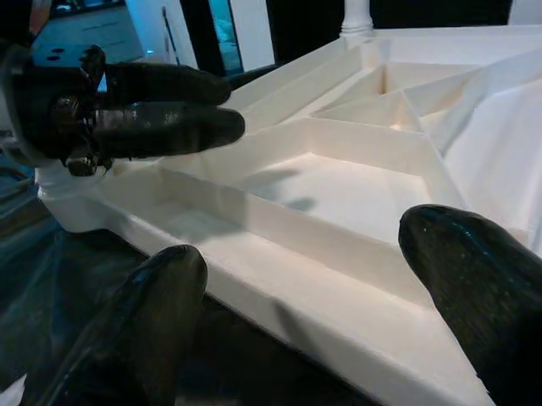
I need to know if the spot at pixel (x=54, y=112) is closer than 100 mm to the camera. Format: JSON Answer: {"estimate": false}
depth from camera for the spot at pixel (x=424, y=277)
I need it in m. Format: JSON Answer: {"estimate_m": 0.089}
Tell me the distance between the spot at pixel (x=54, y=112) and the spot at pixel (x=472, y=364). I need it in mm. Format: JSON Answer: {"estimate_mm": 170}
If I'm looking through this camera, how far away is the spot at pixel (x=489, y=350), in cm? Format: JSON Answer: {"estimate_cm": 6.5}
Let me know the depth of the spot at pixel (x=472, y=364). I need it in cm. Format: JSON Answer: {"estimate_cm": 7.0}
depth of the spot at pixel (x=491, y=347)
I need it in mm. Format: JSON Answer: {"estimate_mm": 65}
